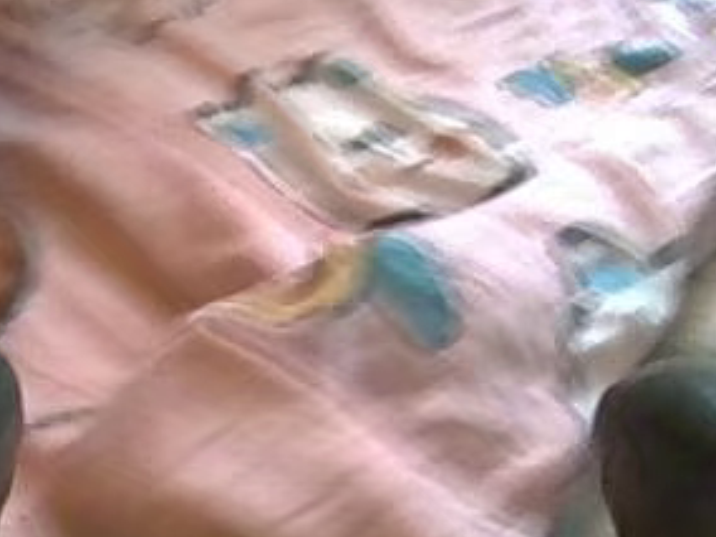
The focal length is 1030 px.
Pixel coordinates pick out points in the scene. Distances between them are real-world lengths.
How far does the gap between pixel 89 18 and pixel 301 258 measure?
33.6 centimetres

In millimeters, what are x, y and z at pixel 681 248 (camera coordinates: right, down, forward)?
(152, -8, 509)

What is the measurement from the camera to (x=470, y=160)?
2.070ft

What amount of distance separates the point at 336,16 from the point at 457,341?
1.513 feet

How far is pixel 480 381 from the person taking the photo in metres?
0.368

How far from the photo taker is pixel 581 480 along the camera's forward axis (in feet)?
1.282

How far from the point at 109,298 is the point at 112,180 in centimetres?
8.0

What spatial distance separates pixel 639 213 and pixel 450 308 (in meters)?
0.170

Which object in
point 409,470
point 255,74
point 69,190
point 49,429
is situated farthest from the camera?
point 255,74

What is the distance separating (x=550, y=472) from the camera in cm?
36.6

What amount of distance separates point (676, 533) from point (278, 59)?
2.098 feet

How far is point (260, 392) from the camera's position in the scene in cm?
28.7

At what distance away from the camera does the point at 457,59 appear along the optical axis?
752 mm

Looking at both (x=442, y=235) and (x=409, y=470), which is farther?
(x=442, y=235)

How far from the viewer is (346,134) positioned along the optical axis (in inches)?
24.87

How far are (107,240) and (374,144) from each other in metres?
0.201

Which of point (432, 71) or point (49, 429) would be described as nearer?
point (49, 429)

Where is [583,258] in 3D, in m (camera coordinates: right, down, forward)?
(0.097, -0.003, 0.462)

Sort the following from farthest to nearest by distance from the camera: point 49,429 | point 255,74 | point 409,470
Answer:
point 255,74
point 49,429
point 409,470

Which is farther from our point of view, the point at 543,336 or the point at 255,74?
the point at 255,74

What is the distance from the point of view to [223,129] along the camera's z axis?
0.608 meters

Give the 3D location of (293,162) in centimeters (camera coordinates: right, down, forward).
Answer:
(-3.8, -6.0, 59.4)

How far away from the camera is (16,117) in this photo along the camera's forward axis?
57.2 cm
